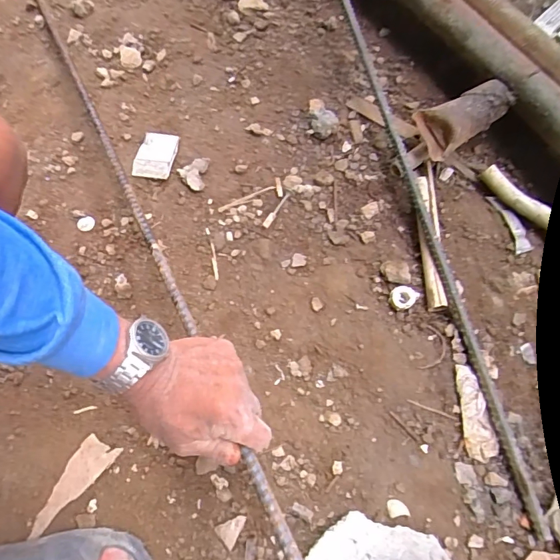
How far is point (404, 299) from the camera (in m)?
0.48
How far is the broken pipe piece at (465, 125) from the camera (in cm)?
53.8
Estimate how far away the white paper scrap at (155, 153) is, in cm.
59.4
